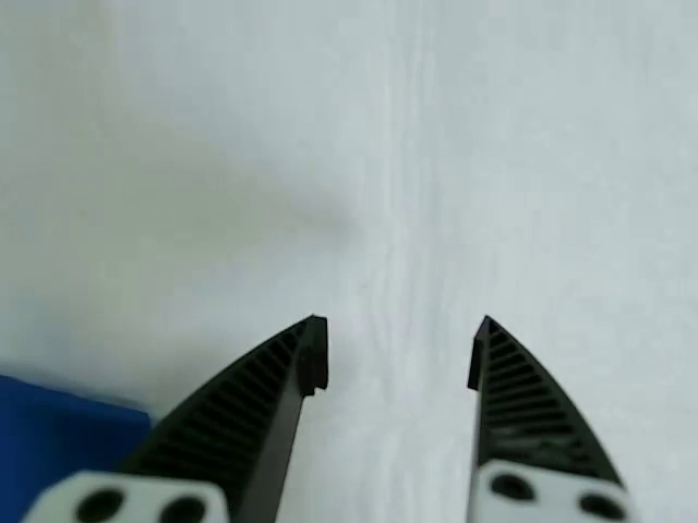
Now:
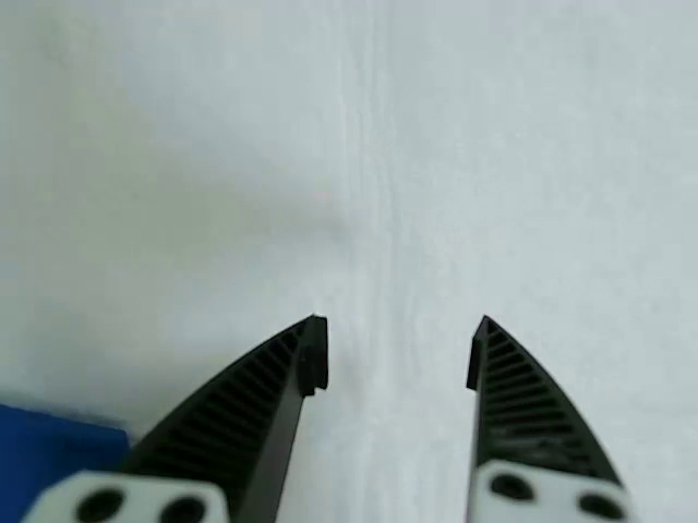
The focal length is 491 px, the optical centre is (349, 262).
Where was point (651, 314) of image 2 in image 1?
[690, 314]
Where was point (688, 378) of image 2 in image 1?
out of view
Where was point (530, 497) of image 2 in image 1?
on the gripper
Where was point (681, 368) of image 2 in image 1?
out of view
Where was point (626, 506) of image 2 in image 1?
on the gripper
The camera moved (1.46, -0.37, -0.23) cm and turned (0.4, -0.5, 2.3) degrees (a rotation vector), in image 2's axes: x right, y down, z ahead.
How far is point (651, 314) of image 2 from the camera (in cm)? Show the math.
In image 1: (690, 314)
Lens distortion: small
Corrected for the turn = (690, 314) rotated by (-0.4, 0.5, -2.3) degrees = (699, 304)
Shift in x = 699 − 651 = 48 px
Pixels from centre = 699 − 349 = 350 px
Depth = (focal length × move right − pixels from centre × move ahead) ÷ shift = (491 × 1.46 − 350 × (-0.23)) ÷ 48 = (716.86 − (-80.5)) ÷ 48 = 797.36 ÷ 48 = 16.6 cm
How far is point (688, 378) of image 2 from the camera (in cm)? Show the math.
In image 1: out of view, so can't triangulate
Depth by eye ≈ 17.1 cm
